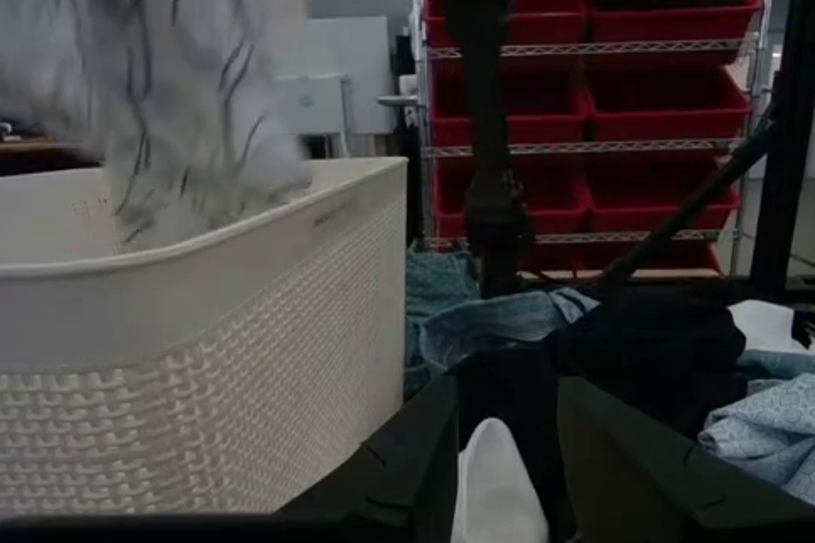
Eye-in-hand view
[request] what's the forward distance to the white bin at (162, 380) from the fingertips along the gripper's axis
Report lengths in cm. Use a full sentence.
[reply] Only counting the approach direction, the white bin at (162, 380) is forward of the fingertip plane by 3.0 centimeters.
[request] How far ahead of the fingertips is the light blue cloth at (473, 327), measured along the gripper's pointing direction in cm? Use a full sentence.
[reply] The forward distance from the fingertips along the gripper's axis to the light blue cloth at (473, 327) is 34.8 centimeters.
[request] Am I to the right of the white bin at (162, 380), meaning I should slide left?
[reply] yes
[request] For alignment with the light blue cloth at (473, 327), what lateral step should the arm take in cm? Use a full sentence.
[reply] Laterally, the light blue cloth at (473, 327) lies away from the gripper tips by 0.4 centimeters left.
